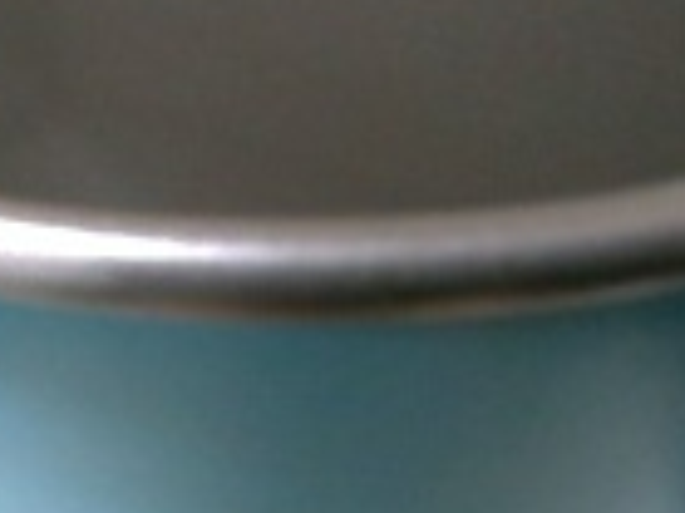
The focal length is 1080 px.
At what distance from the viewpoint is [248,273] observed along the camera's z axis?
31 millimetres

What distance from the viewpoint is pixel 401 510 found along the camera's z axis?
1.71 inches

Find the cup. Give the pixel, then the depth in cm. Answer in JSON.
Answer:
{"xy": [322, 436], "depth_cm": 3.9}

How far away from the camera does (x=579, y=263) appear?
0.106 feet

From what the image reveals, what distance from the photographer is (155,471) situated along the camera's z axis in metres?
0.041
